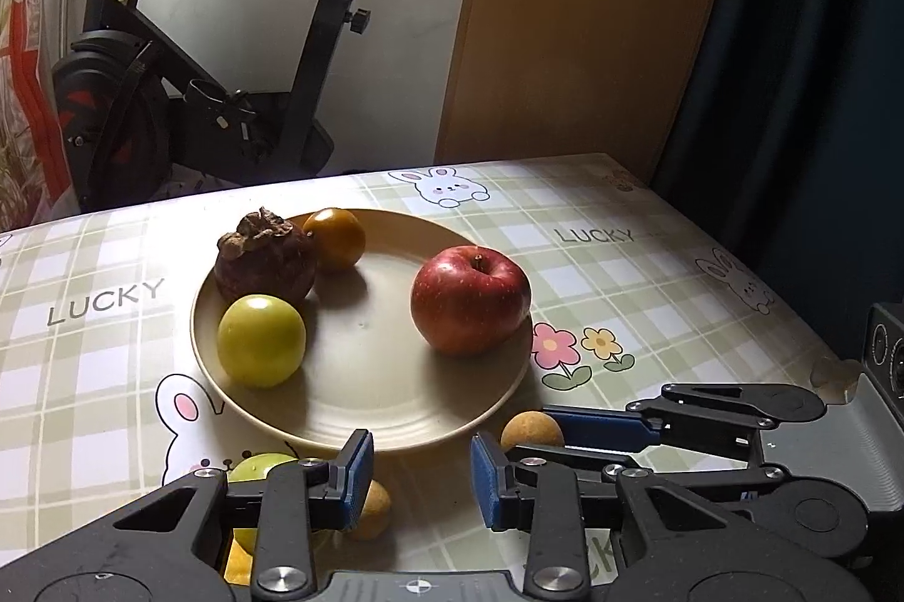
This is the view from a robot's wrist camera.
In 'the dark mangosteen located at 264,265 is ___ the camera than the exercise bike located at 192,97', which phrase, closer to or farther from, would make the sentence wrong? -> farther from
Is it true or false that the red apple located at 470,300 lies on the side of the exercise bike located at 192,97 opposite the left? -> true
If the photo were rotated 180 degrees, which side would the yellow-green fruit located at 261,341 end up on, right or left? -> right
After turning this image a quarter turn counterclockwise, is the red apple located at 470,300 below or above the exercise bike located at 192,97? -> above
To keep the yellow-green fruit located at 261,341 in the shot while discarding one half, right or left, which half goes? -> right
